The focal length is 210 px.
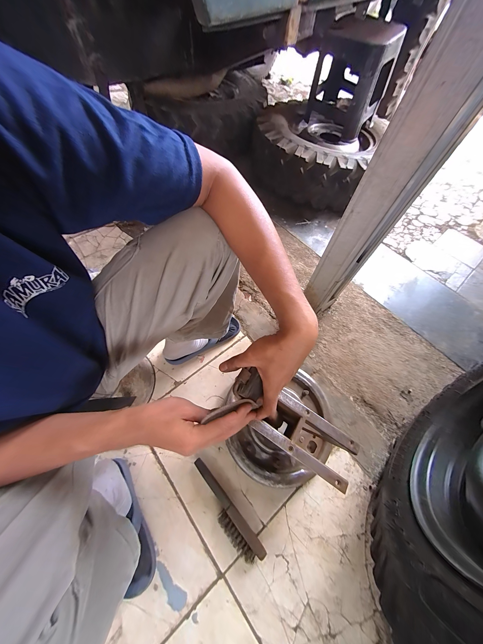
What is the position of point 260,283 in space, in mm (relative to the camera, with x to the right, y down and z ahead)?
(25, -51, 271)

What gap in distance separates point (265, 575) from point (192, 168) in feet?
2.49

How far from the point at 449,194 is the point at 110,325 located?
1.79 metres

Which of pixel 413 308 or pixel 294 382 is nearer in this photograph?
pixel 294 382

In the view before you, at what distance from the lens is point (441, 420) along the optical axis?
0.50 m

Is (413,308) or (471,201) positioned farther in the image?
(471,201)

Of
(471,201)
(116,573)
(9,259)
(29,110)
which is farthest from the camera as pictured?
(471,201)

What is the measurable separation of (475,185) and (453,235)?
553 mm

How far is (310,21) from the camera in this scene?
50.7 centimetres

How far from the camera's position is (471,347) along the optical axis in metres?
0.72

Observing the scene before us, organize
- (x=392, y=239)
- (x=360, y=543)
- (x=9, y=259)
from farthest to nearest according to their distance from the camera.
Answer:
(x=392, y=239), (x=360, y=543), (x=9, y=259)

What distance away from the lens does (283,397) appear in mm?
463

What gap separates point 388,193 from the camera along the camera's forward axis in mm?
361

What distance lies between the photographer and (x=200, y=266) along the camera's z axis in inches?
11.13

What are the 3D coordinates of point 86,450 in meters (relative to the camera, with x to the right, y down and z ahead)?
(-0.181, 0.150, 0.239)

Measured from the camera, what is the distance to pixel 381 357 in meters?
0.69

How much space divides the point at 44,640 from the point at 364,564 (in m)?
0.60

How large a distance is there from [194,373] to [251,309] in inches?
11.90

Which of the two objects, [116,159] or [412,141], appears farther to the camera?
[412,141]

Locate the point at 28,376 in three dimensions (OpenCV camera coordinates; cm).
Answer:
(-23.5, 6.0, 22.7)

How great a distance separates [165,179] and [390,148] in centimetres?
35.2

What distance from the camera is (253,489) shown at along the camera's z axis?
1.682 feet

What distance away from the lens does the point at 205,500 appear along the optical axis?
1.639 ft
